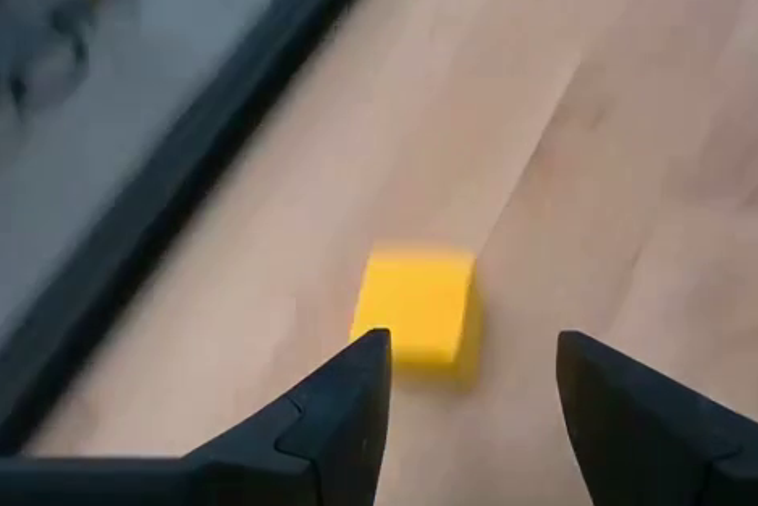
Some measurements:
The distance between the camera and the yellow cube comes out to 13.8 centimeters.
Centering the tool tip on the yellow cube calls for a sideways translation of 1.3 centimeters to the left.
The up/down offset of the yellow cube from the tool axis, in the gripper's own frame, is 0.2 centimeters up.
